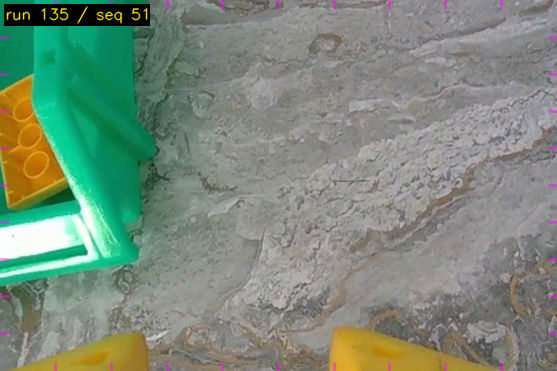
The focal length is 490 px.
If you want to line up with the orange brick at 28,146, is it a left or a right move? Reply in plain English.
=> Left, that's it.
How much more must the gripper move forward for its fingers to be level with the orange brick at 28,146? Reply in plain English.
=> 13.6 cm.
